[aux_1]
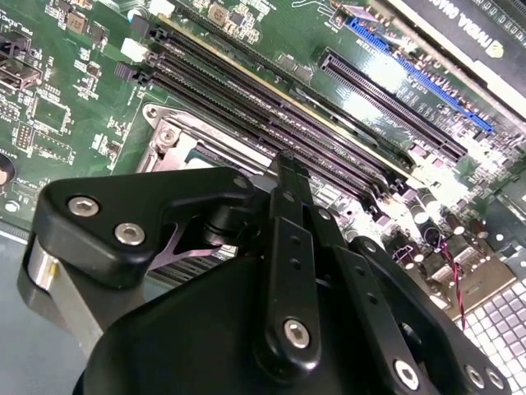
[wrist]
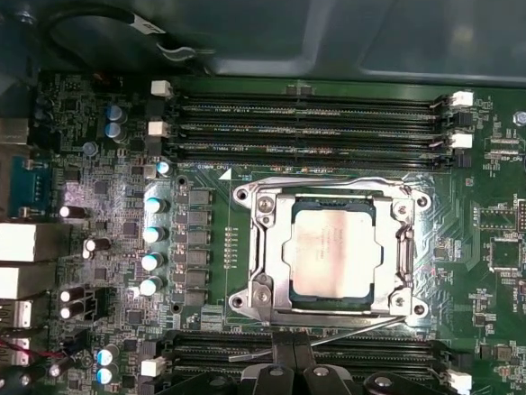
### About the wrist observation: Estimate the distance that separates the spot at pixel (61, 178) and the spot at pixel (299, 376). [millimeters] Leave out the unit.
157

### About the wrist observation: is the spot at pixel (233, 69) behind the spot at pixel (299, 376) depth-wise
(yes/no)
yes

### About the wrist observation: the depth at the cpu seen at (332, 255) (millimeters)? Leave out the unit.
176

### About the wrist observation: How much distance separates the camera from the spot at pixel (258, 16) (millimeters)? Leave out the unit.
142

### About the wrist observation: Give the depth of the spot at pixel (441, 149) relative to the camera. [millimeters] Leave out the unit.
179

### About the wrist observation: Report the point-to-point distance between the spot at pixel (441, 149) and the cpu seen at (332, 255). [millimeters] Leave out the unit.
76

